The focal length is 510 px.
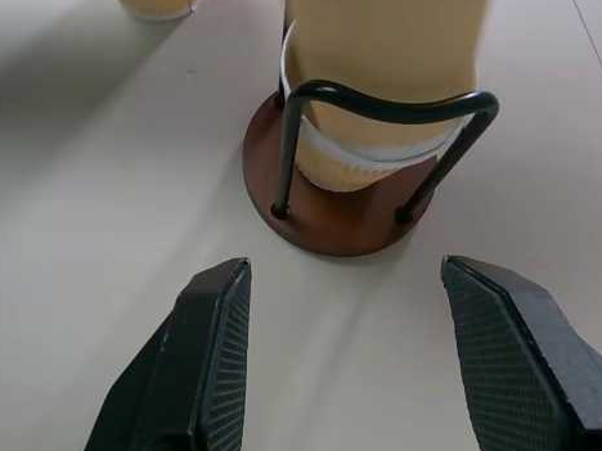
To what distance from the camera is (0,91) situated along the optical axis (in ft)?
0.897

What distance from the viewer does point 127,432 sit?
0.195 ft

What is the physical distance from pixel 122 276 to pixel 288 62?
13.8cm

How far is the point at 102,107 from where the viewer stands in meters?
0.279

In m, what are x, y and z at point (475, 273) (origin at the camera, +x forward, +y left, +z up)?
(0.088, -0.030, -0.008)

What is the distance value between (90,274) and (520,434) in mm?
224

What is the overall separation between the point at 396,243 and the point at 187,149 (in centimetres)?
12.4

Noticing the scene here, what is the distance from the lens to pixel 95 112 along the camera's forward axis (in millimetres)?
277

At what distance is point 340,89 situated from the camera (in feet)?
0.476

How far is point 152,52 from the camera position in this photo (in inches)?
11.60

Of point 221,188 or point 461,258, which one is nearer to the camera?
point 461,258

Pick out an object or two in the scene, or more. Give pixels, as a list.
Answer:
- wire cup holder (340, 190)

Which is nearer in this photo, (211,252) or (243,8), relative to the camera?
(211,252)

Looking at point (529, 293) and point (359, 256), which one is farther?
point (359, 256)

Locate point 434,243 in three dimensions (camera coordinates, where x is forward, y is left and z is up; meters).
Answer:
(0.267, -0.070, -0.009)

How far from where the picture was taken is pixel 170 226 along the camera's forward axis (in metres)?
0.262

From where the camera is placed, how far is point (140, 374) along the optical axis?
66mm

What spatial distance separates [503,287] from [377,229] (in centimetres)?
17.8
